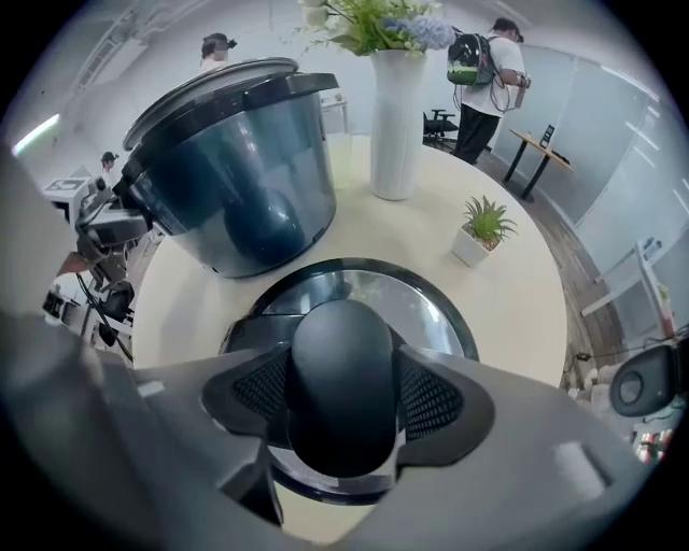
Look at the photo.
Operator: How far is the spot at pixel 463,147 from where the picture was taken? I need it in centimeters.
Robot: 189.0 cm
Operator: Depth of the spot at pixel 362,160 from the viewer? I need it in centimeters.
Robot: 41.9 cm
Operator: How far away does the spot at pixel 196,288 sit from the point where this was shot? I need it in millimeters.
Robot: 233 mm
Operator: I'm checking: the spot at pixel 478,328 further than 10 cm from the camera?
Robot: yes
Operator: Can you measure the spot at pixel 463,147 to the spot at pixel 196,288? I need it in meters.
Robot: 3.401 m
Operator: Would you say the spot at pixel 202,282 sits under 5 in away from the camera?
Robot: no
